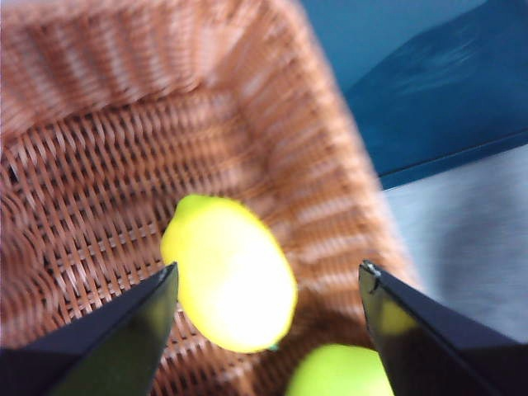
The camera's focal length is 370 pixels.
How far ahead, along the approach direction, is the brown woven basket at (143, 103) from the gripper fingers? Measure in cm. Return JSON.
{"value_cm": 11.8}
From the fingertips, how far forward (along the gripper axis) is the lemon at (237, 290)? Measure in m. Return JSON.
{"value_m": 0.029}
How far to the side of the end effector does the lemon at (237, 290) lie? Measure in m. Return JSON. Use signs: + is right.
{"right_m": -0.015}
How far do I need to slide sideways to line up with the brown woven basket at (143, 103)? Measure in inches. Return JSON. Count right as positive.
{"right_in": -3.0}
